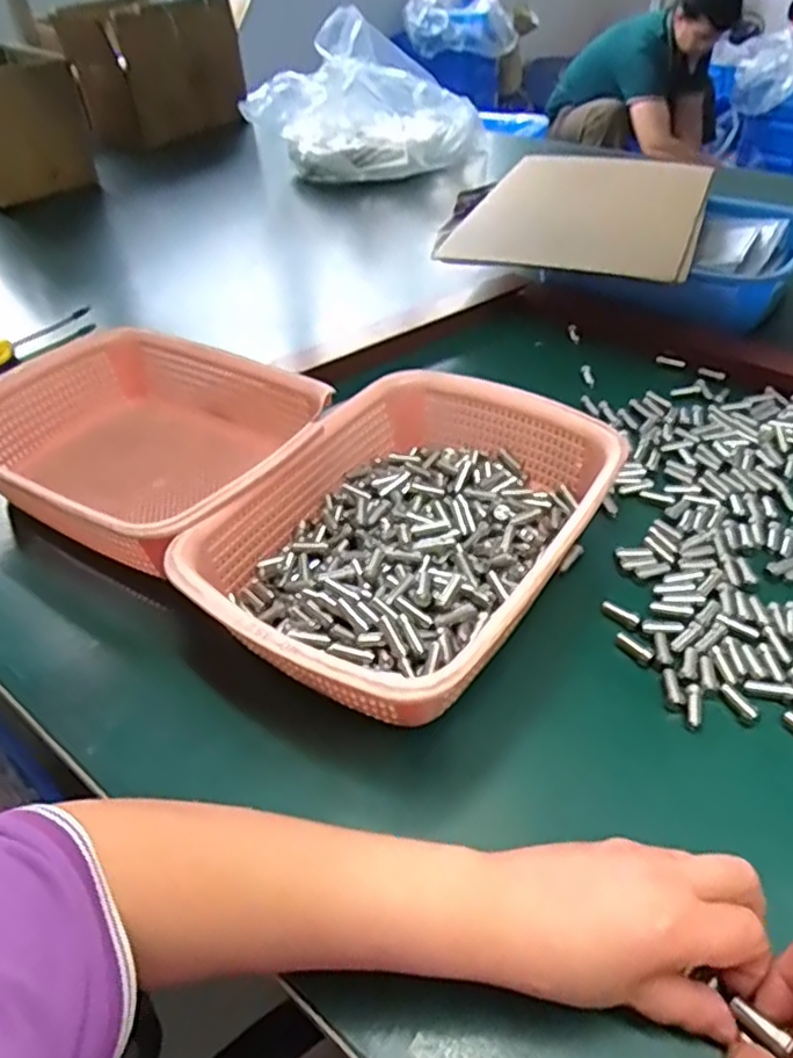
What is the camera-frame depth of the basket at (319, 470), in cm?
52.0
